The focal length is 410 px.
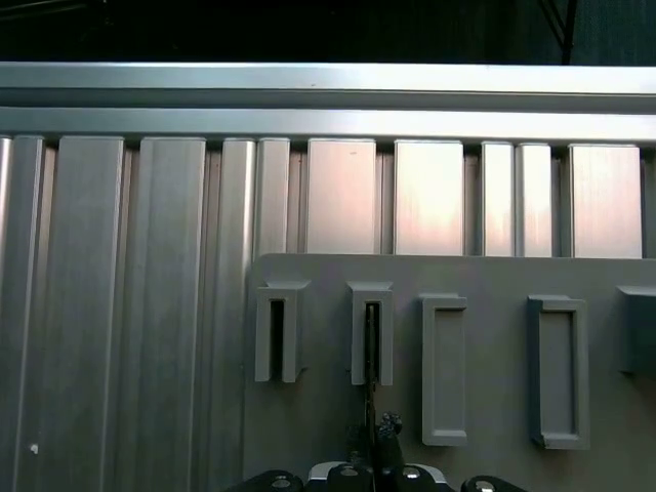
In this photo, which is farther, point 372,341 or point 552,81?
point 552,81

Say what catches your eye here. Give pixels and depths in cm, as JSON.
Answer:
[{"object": "holder plate", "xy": [492, 278], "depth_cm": 17.1}]

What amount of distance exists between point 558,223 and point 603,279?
0.100 ft

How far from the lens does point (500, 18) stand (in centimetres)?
98.1

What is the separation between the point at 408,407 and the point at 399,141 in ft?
0.380

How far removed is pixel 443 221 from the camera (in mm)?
180

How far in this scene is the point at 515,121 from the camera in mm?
182

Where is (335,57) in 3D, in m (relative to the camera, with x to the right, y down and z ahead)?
(0.022, -0.467, 0.977)

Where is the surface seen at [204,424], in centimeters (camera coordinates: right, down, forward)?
(-5.4, 7.7, 17.9)

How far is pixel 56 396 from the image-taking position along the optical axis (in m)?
0.180

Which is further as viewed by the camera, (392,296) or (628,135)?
(628,135)

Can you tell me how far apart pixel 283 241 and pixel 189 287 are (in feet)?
0.154

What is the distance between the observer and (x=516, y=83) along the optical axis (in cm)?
18.2

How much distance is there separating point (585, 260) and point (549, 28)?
106.4 centimetres

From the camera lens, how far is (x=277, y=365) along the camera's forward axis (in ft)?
0.517

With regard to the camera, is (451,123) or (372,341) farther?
(451,123)

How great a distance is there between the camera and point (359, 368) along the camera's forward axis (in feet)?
0.489

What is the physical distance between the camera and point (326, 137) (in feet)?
0.602
